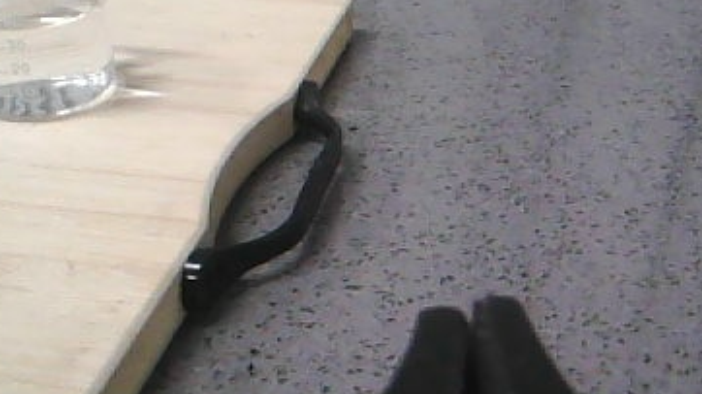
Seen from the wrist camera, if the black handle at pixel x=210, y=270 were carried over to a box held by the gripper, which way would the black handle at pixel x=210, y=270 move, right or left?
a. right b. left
a

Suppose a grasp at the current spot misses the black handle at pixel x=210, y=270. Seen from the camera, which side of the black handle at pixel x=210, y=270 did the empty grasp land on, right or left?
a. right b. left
a

